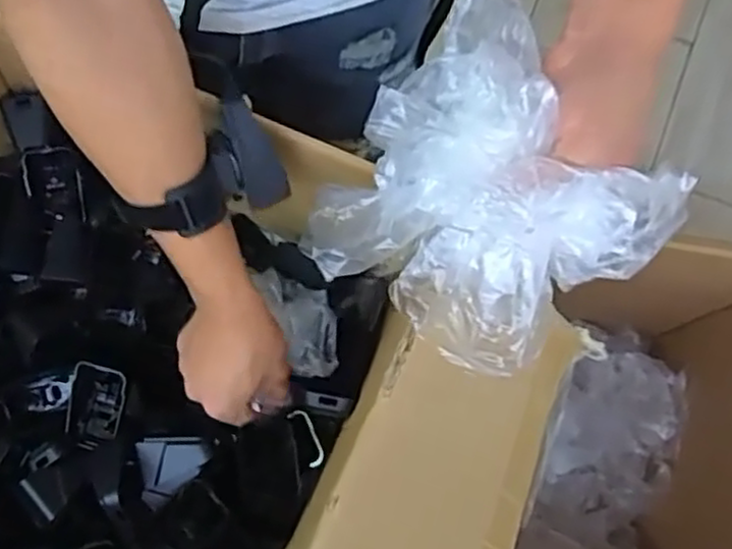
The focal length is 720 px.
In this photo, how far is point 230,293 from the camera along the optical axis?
18.42 inches

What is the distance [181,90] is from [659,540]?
1.01m

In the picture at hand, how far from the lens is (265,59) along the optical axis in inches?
22.62

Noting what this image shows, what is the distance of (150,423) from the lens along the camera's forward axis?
563 mm

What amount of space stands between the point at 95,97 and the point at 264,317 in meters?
0.19

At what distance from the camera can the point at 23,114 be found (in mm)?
548

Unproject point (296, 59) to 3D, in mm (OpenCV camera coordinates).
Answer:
(-60, -165, 583)

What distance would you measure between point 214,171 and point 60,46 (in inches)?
4.87

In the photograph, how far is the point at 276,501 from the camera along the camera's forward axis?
54.1 centimetres

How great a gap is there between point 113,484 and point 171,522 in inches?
2.19

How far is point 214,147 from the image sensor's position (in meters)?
0.44

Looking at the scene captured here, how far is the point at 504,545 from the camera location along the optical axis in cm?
51.9

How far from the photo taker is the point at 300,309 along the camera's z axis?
0.57 metres

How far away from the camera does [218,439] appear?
54.0 centimetres

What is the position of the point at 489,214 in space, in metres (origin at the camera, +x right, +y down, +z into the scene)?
(0.054, -0.027, 0.371)

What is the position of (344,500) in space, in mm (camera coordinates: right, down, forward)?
(-14, 131, 409)

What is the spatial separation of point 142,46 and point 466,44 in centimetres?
17.8
